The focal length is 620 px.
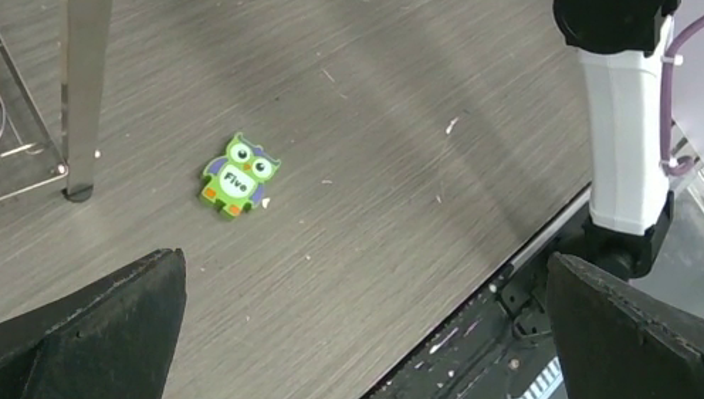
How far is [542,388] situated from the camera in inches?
24.72

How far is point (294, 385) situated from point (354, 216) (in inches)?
6.55

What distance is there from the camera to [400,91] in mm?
663

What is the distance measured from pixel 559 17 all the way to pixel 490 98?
0.30 m

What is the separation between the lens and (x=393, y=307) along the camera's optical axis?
1.935ft

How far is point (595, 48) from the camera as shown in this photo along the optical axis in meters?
0.42

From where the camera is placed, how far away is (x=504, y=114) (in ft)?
2.34

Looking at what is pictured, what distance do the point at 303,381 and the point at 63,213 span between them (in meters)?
0.24

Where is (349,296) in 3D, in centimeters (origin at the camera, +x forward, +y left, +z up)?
(57.5, 0.1, -9.0)

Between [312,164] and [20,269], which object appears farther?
[312,164]

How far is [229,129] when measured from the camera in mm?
572

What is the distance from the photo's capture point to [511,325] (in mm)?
634

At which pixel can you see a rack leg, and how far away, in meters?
(98, 16), 0.282 meters

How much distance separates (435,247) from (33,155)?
37.3cm

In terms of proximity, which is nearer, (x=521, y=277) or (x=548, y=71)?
(x=521, y=277)

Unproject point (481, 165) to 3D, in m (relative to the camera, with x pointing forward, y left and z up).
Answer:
(0.680, -0.146, 0.038)

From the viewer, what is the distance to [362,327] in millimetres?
572

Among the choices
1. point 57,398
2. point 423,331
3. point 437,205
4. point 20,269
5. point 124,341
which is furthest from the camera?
point 437,205
